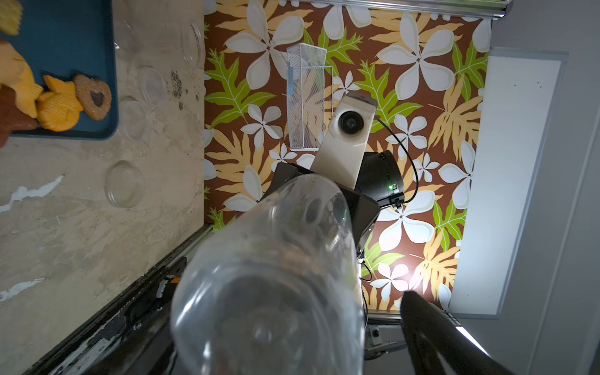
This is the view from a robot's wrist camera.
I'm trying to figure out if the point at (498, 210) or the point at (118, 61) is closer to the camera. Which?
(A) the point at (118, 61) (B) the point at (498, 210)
(A)
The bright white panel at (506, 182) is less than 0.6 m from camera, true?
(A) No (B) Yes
(A)
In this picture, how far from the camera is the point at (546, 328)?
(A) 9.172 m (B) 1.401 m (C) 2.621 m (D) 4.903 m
(B)
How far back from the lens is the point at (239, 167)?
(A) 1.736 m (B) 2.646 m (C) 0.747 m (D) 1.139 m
(C)
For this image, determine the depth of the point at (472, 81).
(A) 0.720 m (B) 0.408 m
(A)
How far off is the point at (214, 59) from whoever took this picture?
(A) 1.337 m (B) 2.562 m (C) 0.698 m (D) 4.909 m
(C)
